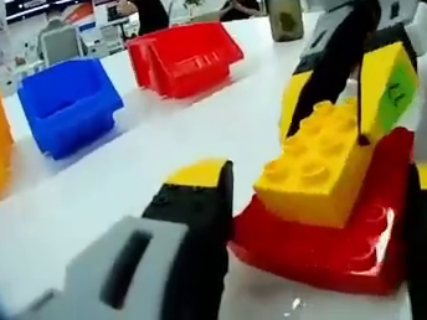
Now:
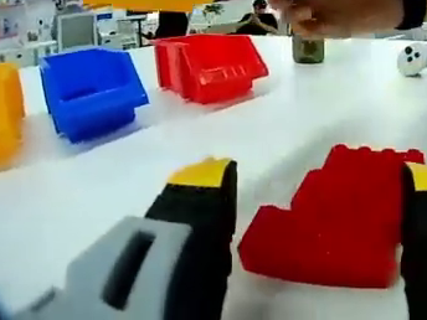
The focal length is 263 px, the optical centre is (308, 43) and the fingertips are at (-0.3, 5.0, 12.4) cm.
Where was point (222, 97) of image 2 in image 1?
[199, 88]
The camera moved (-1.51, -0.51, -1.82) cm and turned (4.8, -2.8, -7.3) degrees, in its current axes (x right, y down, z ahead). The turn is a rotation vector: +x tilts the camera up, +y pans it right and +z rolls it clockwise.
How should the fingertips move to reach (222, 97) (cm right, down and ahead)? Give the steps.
Match in image 1: (199, 88)
Lens distortion: too large to triangulate
Estimated depth ≈ 32.9 cm
Right of the camera ≈ -11.3 cm
Down from the camera ≈ 7.1 cm
From the fingertips = (right, down, depth) − fingertips = (-11.3, 7.1, 32.9) − (-0.3, 5.0, 12.4) = (-11.0, 2.1, 20.5) cm
If I closed now, would that point be between the fingertips? no
